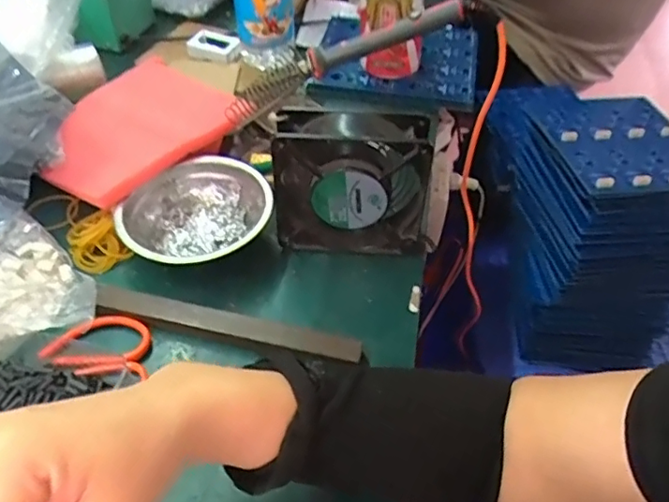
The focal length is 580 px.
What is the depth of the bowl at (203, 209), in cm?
50.4
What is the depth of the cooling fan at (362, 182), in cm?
48.0
